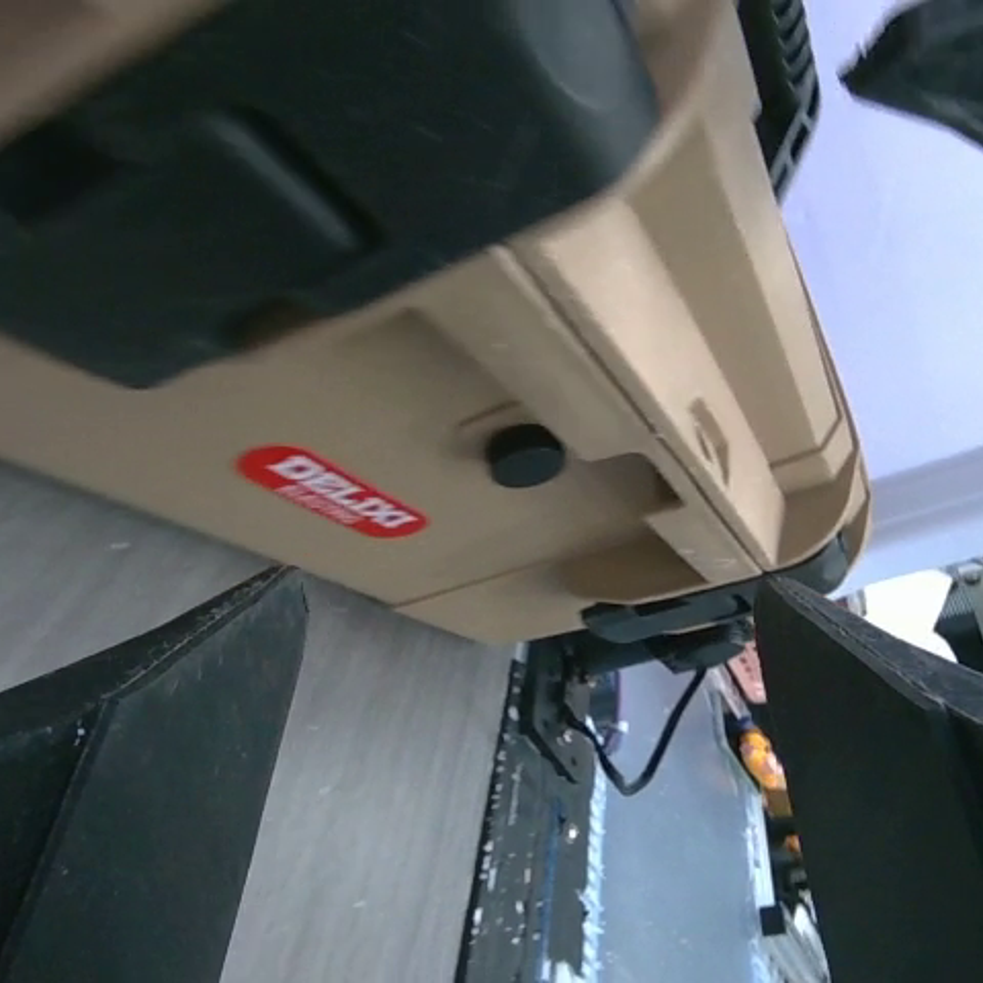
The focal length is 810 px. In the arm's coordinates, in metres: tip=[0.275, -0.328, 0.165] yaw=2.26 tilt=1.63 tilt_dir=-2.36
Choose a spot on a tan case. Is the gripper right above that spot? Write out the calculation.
Tan case: pixel (644, 326)
Where the gripper would land: (9, 769)
Gap right in the image ≈ -0.011 m (as if seen from straight overhead; perspective puts the point's pixel right of the landing spot)
Gap up in the image ≈ 0.048 m
Image right, in the arm's axes = (cos(yaw), sin(yaw)) = (cos(2.26), sin(2.26)) = (-0.636, 0.772)
Image up, in the arm's axes = (-sin(yaw), cos(yaw)) = (-0.772, -0.636)
Move = gap right × image right + gap up × image up = -0.011 × (-0.636, 0.772) + 0.048 × (-0.772, -0.636) = (-0.030, -0.039) m
New position = tip + move = (0.275, -0.328) + (-0.030, -0.039) = (0.245, -0.367) m
Length of the move = √((-0.030)² + (-0.039)²) = 0.049 m
Lined up (within 0.02 m)? 0.049 ≥ 0.02, so no
